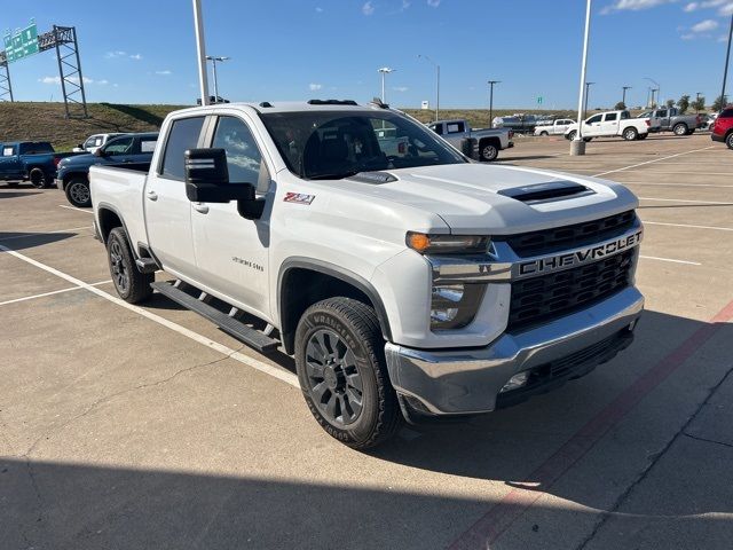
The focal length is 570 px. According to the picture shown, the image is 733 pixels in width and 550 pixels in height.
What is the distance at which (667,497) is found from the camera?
280 centimetres

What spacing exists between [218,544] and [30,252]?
28.7 ft

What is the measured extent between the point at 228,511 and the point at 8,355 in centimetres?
325

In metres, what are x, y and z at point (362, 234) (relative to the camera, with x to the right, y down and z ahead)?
(-0.02, -0.20, 2.88)

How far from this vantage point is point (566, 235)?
9.56ft

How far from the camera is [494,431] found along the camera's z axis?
11.5 ft

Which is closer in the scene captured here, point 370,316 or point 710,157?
point 370,316

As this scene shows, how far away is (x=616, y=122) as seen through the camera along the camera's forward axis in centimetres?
3919

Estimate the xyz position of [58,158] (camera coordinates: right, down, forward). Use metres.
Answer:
(-11.45, -4.33, 21.36)

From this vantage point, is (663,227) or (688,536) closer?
(688,536)

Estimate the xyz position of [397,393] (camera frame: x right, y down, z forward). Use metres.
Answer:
(0.15, 0.58, 2.82)

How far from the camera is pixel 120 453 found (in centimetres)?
338

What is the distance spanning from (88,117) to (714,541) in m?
59.5

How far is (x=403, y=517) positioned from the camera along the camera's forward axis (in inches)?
108

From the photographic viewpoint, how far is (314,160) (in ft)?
12.1

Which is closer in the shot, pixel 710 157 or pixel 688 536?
pixel 688 536

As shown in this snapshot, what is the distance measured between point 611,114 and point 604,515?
4166 cm

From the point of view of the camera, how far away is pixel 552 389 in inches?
116

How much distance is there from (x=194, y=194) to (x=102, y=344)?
99.6 inches

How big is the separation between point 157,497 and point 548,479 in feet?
6.65

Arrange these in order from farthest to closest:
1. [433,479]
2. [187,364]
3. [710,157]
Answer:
[710,157] > [187,364] > [433,479]

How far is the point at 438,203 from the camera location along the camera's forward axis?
285 centimetres

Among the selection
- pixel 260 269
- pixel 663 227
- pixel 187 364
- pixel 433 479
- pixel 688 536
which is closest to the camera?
pixel 688 536
